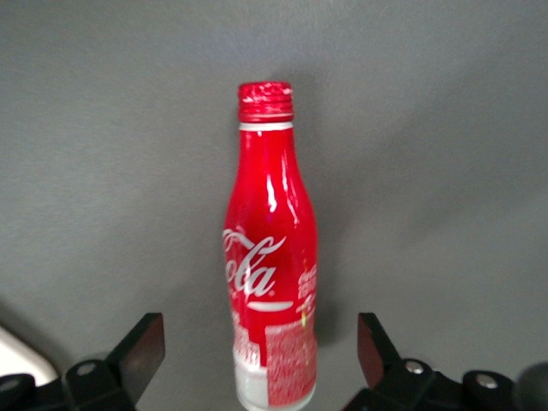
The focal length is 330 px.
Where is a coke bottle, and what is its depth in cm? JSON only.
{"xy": [267, 215], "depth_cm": 15.0}
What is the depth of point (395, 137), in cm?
19.4
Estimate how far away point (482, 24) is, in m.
0.180
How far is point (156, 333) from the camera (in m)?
0.133
